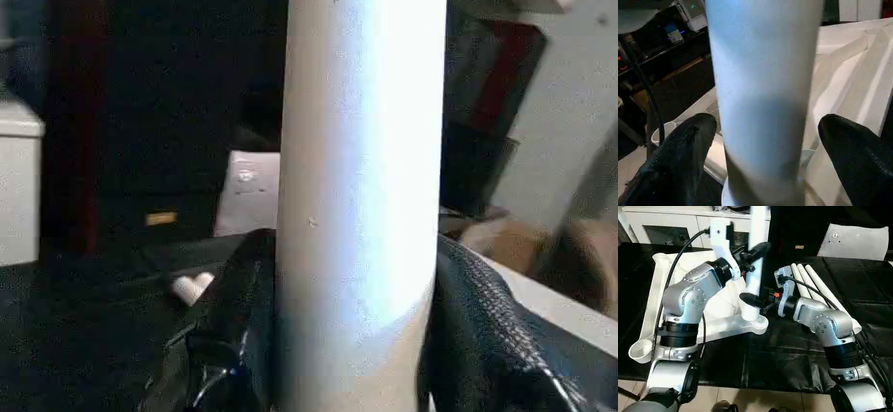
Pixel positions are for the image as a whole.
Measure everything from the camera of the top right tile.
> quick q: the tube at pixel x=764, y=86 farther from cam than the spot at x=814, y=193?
Nope
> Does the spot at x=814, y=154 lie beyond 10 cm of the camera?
Yep
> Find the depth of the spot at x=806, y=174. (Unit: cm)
Its depth is about 20.4 cm.
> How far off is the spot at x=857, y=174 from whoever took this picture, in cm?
Estimated at 6.9 cm.
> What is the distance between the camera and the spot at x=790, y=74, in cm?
I'd estimate 5.4 cm.
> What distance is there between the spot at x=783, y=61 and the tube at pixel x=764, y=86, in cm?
Looks like 1.0 cm.
